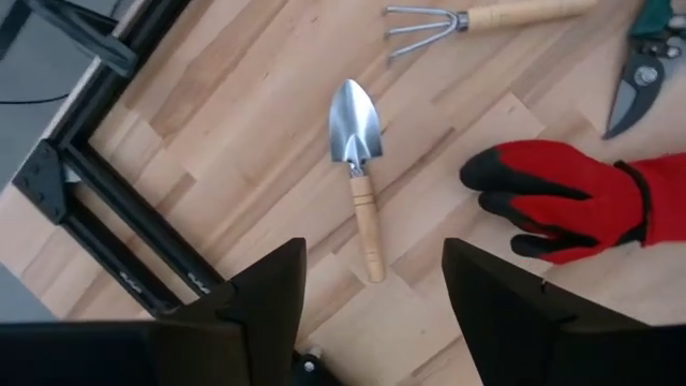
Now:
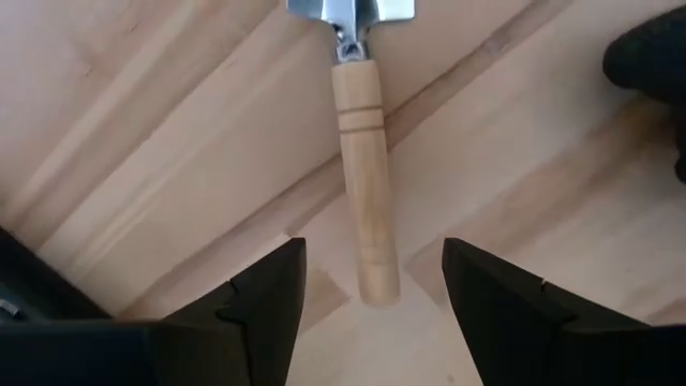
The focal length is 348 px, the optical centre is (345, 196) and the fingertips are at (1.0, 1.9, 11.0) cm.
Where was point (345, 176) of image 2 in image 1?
[358, 224]
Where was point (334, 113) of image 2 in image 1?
[351, 197]
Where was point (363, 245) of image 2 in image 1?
[367, 253]
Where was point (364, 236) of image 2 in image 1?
[367, 249]
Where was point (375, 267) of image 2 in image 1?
[372, 263]
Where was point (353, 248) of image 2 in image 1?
[362, 256]
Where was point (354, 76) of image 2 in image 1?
[358, 183]
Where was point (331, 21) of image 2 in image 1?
[348, 160]
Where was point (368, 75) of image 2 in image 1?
[364, 182]
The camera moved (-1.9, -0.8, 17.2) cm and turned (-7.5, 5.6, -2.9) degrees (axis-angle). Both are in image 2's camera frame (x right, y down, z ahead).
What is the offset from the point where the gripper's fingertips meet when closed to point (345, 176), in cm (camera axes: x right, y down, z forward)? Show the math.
In image 1: (358, 224)
Lens distortion: small
With the camera's turn undone = (358, 224) rotated by (7.5, -5.6, 2.9) degrees = (324, 178)
Shift in x = 324 - 345 = -21 px
Pixels from centre = 324 - 345 = -21 px
Depth = (focal length · move right - pixels from centre · move ahead) / shift = (348 · (-1.9) - (-21) · 17.2) / (-21) = (-661.2 - (-361.2)) / (-21) = -300 / (-21) = 14.3 cm
Right of the camera = (x - centre x) · depth / focal length = (345 - 345) · 14.3 / 348 = 0.0 cm
Down from the camera = (y - centre y) · depth / focal length = (176 - 196) · 14.3 / 348 = -0.8 cm
Offset = (right, down, depth) - fingertips = (0.0, -0.8, 14.3) - (1.0, 1.9, 11.0) = (-1.0, -2.7, 3.3) cm
Between the fingers? no
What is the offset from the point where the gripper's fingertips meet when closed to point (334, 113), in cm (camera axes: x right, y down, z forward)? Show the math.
In image 1: (351, 197)
Lens distortion: small
With the camera's turn undone = (351, 197) rotated by (7.5, -5.6, 2.9) degrees = (318, 151)
Shift in y = 151 - 113 = 38 px
Pixels from centre = 151 - 196 = -45 px
Depth = (focal length · move down - pixels from centre · move ahead) / shift = (348 · (-0.8) - (-45) · 17.2) / 38 = (-278.4 - (-774)) / 38 = 495.6 / 38 = 13.0 cm
Right of the camera = (x - centre x) · depth / focal length = (334 - 345) · 13.0 / 348 = -0.4 cm
Down from the camera = (y - centre y) · depth / focal length = (113 - 196) · 13.0 / 348 = -3.1 cm
Offset = (right, down, depth) - fingertips = (-0.4, -3.1, 13.0) - (1.0, 1.9, 11.0) = (-1.4, -5.0, 2.0) cm
Between the fingers? no
